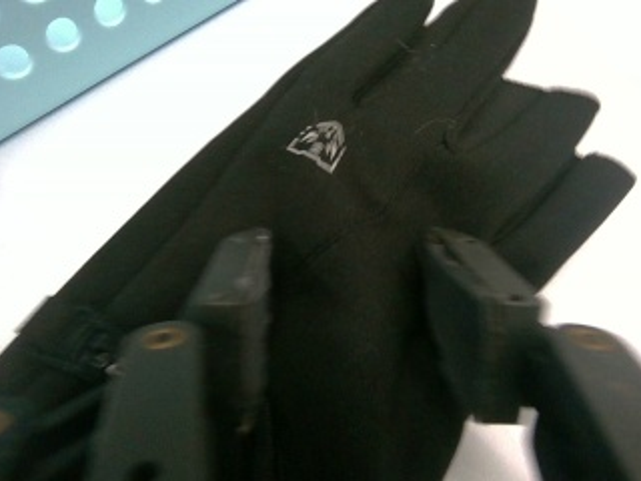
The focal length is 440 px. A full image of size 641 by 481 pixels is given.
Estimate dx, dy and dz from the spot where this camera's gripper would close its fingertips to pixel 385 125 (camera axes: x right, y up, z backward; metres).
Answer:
(0.011, 0.037, -0.003)

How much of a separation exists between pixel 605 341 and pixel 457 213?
0.05 m

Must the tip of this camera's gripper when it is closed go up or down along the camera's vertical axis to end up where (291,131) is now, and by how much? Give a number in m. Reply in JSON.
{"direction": "up", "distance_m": 0.034}

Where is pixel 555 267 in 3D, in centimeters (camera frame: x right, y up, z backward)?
(5.4, -0.6, -10.1)

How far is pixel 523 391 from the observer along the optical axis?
6.9cm

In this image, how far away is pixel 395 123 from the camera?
0.12 m

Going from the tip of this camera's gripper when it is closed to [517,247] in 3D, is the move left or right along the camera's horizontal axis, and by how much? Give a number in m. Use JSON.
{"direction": "right", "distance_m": 0.039}

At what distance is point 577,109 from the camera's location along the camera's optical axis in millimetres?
130

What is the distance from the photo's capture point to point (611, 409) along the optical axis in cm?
5.3

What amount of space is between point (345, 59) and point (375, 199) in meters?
0.05

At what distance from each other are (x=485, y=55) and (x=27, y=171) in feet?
0.46

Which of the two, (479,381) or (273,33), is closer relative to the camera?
(479,381)

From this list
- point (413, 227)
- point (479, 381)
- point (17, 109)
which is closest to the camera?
point (479, 381)

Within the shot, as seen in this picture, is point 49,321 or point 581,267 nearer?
point 49,321

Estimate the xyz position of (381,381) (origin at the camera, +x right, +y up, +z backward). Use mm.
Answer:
(12, -28, -87)

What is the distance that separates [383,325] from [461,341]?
0.77 inches

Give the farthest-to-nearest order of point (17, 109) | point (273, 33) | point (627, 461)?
point (273, 33), point (17, 109), point (627, 461)

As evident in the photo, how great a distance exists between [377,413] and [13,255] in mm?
103

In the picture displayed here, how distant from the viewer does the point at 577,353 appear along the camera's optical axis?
62mm

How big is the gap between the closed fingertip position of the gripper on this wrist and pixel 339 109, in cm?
4.2

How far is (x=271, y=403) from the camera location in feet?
0.28

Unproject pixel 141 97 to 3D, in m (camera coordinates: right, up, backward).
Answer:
(-0.057, 0.046, -0.137)

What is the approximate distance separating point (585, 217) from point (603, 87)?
6.8 centimetres

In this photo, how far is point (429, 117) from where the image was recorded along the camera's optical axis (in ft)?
0.39

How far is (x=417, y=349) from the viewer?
92mm

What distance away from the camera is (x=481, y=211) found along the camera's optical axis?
0.10m

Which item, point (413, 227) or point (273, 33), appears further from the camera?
point (273, 33)
